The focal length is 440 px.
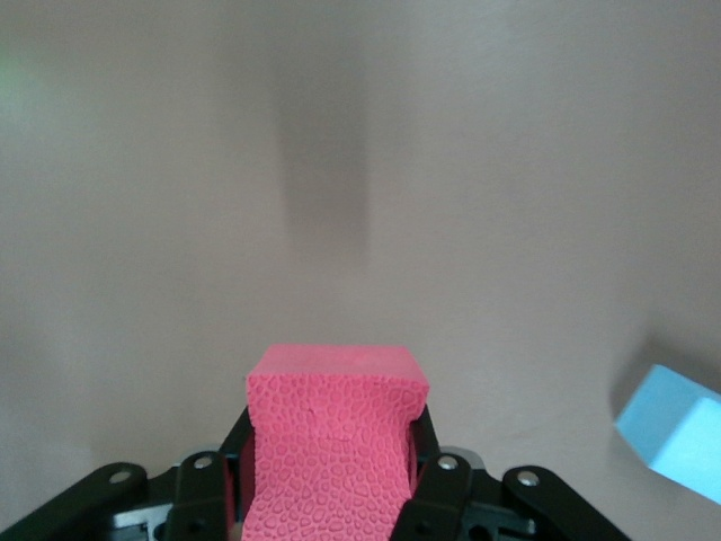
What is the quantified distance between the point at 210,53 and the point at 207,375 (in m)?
0.272

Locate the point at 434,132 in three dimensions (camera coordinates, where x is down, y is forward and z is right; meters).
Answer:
(-0.109, 0.333, 0.054)

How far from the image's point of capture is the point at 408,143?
0.337 meters

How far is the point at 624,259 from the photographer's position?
32.8 cm

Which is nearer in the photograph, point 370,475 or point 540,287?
point 370,475

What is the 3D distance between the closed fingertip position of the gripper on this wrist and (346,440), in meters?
0.025

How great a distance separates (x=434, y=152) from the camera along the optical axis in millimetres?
335

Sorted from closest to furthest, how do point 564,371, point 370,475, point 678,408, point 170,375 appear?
1. point 370,475
2. point 678,408
3. point 564,371
4. point 170,375

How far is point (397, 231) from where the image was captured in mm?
349

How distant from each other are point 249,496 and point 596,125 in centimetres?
32.7

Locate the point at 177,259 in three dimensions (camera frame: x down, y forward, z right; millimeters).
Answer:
(-13, 378, -162)

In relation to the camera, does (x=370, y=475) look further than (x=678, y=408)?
No

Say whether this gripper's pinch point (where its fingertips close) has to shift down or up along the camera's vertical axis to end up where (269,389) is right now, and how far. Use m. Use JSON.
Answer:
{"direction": "up", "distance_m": 0.026}

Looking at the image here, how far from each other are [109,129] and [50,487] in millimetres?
360

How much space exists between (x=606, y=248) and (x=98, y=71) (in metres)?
0.432

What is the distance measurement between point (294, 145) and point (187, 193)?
0.332 ft

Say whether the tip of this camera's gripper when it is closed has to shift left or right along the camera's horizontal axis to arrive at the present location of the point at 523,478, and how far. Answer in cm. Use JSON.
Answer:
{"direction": "right", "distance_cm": 4.9}

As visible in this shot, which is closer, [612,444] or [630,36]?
[630,36]

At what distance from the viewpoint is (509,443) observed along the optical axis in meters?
0.365

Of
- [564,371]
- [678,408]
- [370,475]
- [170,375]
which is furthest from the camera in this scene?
[170,375]

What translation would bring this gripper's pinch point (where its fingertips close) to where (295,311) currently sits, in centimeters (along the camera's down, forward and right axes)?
(-3.1, 20.7, -4.8)

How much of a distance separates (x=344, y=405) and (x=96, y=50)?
38.0cm

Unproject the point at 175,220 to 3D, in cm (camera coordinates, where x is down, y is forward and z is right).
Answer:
(-4.7, 37.2, -16.2)

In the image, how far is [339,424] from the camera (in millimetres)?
142

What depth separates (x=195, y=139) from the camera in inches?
14.12

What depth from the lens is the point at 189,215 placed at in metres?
0.370

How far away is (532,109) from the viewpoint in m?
0.320
